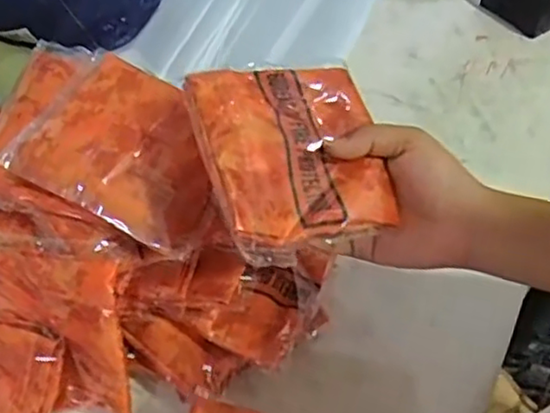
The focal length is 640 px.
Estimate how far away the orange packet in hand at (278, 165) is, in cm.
40.2
